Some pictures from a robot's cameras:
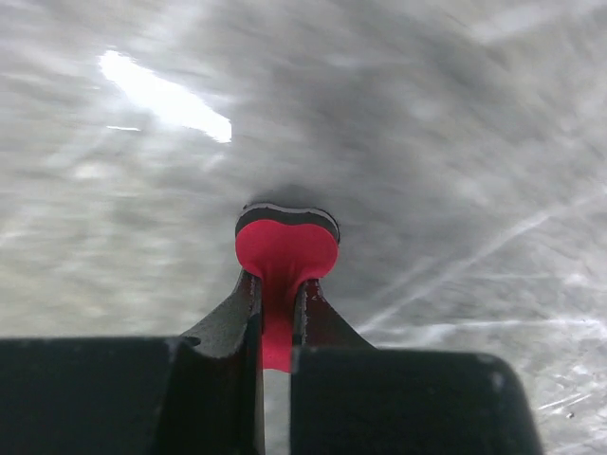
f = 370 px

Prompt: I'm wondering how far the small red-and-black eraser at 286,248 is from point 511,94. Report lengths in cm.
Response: 9.3 cm

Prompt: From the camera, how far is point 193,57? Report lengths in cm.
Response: 11.8 cm

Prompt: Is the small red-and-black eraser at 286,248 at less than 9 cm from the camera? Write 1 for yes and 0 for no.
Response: 0

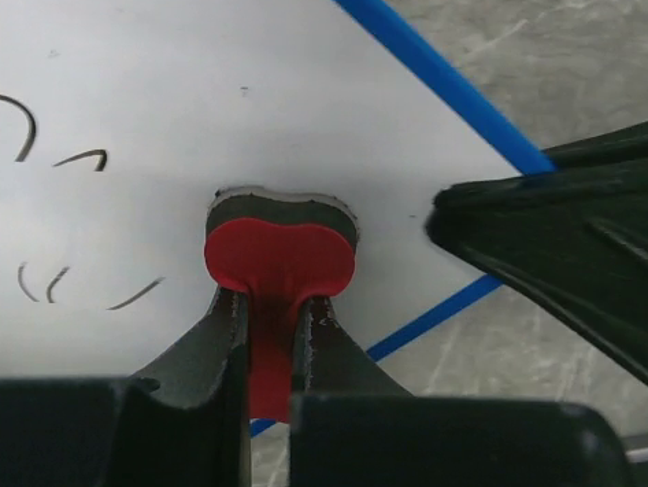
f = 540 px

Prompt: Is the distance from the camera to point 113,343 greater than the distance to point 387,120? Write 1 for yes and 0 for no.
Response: 1

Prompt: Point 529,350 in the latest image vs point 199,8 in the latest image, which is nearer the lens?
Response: point 199,8 in the latest image

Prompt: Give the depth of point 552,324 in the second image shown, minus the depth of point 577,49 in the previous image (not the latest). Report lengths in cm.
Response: 22.8 cm

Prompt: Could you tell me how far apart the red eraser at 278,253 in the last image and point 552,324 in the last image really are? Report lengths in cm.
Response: 27.8 cm

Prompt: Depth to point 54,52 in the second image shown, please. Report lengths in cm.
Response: 11.2 cm

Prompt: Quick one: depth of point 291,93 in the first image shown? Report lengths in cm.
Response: 12.4 cm

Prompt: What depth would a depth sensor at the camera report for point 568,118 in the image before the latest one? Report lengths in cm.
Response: 13.1 cm

